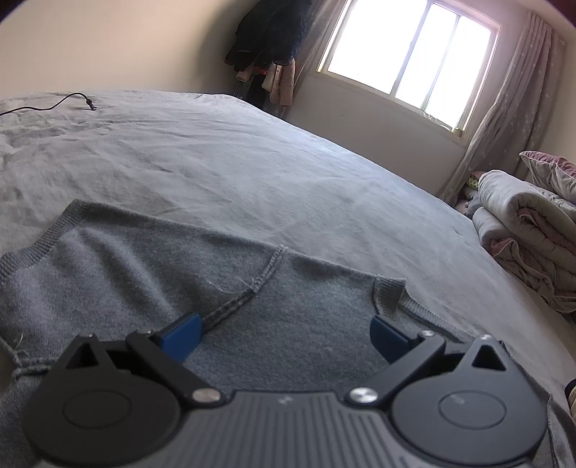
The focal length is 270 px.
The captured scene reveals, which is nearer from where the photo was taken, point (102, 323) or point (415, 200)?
point (102, 323)

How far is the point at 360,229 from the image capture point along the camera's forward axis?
358mm

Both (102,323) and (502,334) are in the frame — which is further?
(502,334)

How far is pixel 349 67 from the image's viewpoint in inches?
73.25

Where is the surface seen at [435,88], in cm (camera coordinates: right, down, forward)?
(126.2, -138.7, 167.1)

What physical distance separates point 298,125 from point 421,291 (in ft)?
7.15

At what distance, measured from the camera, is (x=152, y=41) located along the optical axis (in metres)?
1.11

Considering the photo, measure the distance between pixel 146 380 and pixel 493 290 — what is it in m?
0.53

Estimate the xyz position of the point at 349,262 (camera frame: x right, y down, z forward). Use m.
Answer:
(0.066, 0.008, 0.269)

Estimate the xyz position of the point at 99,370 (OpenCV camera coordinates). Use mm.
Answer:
(-57, 36, 63)

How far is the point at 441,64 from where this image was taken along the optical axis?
1.54 m

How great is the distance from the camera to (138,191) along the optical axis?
0.774ft

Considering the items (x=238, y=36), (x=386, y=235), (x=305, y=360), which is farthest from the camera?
(x=238, y=36)

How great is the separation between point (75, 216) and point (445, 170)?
2.27m

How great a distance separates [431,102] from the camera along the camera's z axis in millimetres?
1742

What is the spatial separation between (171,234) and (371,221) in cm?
30.5

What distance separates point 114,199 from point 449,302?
37.9 cm

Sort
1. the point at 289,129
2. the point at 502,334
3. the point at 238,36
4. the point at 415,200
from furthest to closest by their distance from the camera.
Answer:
the point at 238,36 > the point at 289,129 > the point at 415,200 > the point at 502,334

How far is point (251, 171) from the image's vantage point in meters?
0.40

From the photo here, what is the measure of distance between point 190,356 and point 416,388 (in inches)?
4.17

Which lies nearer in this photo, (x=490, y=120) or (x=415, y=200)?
(x=415, y=200)

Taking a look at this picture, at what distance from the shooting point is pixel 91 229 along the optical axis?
16.7cm

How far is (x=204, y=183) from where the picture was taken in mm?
300
